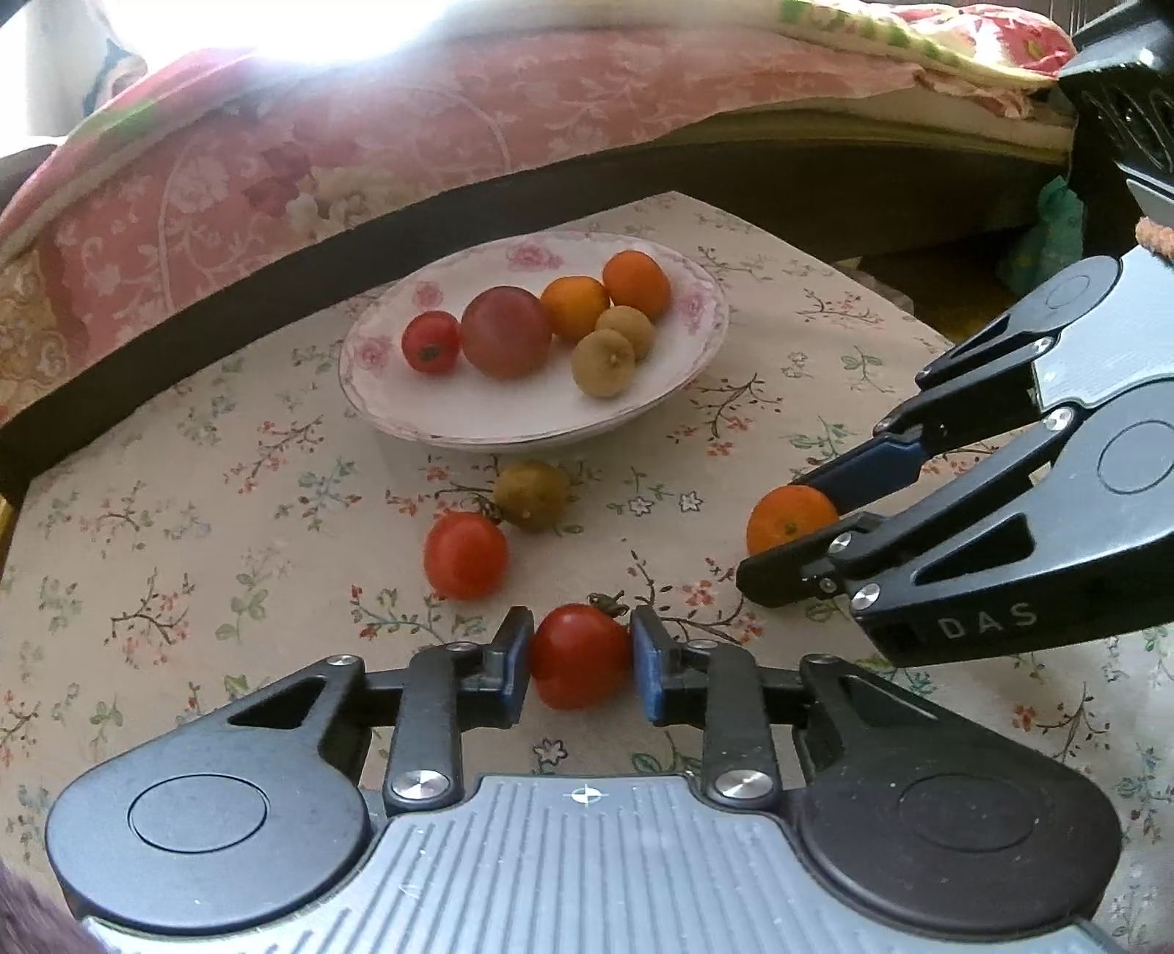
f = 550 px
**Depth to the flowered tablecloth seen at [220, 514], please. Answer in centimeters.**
about 21.9 cm

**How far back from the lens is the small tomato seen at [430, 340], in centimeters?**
about 24.2 cm

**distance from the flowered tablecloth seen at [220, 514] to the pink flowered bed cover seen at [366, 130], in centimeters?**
about 25.4 cm

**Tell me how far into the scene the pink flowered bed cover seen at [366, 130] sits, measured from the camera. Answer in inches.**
about 10.9 in

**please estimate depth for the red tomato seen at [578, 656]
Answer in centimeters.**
about 14.1 cm

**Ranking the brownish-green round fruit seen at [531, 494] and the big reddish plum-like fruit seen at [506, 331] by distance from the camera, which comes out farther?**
the big reddish plum-like fruit

